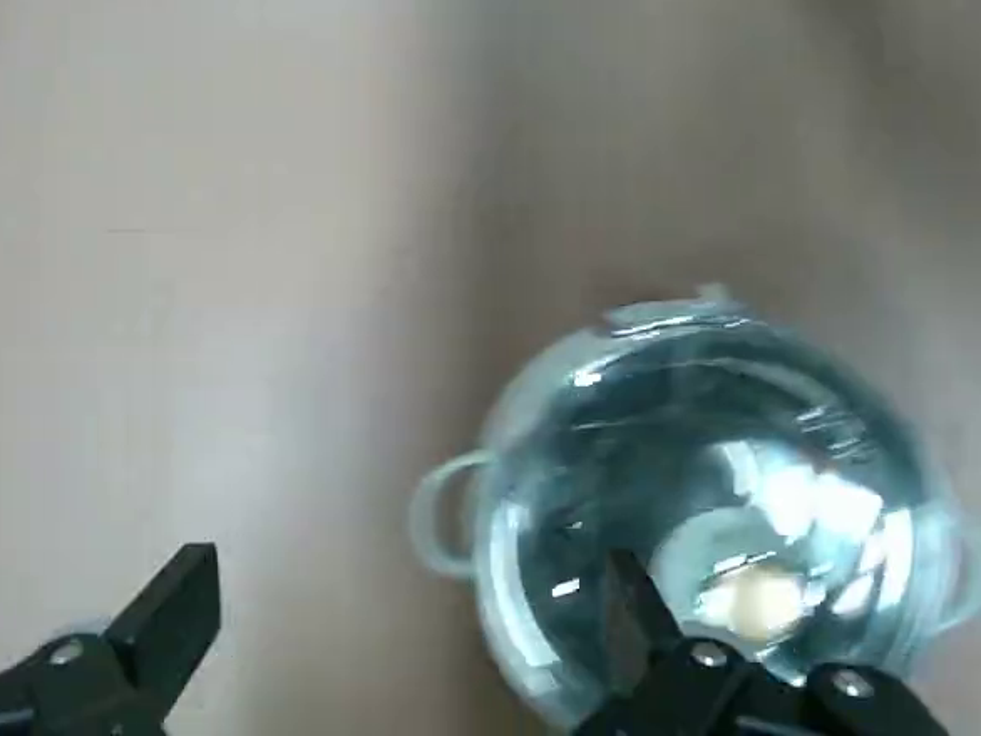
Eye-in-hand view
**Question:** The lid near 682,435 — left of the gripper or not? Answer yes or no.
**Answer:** no

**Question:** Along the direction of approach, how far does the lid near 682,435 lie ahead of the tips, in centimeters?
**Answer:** 20.3cm

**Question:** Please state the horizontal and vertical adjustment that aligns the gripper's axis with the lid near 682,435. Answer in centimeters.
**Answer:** 13.4cm to the right / 2.6cm down

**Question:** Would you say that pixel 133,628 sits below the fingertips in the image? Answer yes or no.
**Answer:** yes

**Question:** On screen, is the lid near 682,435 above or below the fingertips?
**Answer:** above

